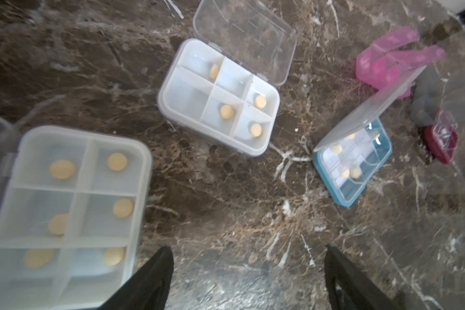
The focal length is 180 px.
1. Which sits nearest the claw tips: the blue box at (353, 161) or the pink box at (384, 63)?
The blue box.
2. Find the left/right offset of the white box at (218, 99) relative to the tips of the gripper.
Left 2.5 cm.
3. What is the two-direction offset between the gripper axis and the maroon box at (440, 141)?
Right 30.0 cm, then down 2.2 cm.
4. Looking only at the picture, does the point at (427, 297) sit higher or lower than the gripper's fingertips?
Lower.
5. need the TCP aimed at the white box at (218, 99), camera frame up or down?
Up.
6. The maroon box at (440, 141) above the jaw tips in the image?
Yep.
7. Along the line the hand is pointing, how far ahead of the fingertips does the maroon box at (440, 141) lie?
19.8 cm.
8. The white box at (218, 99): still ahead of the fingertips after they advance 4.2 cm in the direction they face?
Yep.
